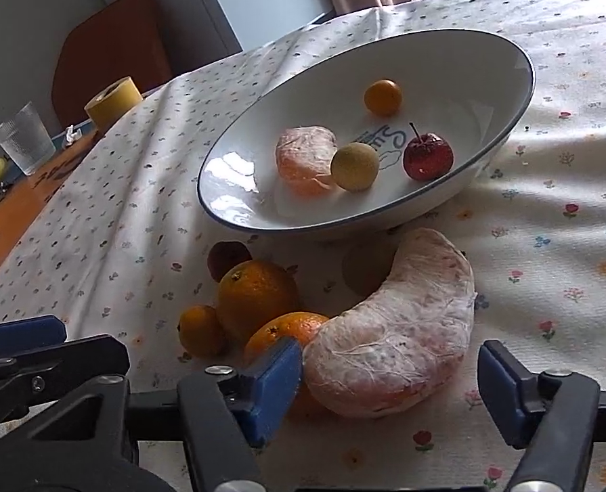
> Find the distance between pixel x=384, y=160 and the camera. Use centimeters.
29.0 cm
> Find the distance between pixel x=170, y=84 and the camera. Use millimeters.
667 mm
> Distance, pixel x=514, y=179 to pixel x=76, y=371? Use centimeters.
21.4 cm
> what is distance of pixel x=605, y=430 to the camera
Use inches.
3.1 in
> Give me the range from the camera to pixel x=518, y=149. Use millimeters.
245 mm
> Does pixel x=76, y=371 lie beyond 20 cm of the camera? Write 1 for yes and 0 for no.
0
